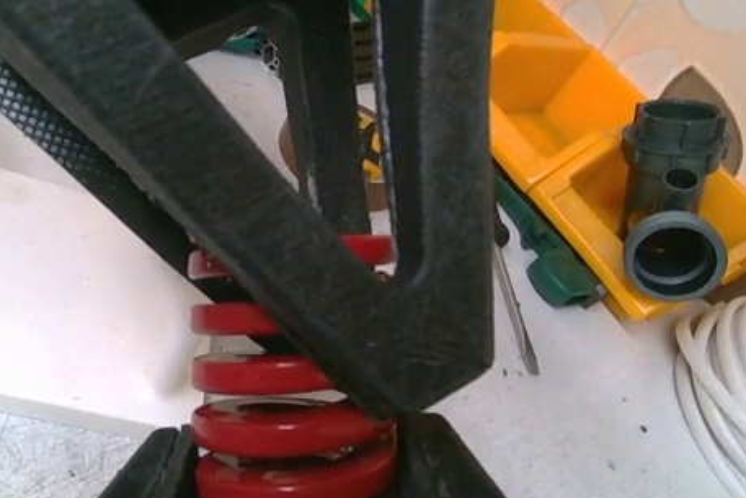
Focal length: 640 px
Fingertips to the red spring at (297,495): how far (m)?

Close to 0.021 m.

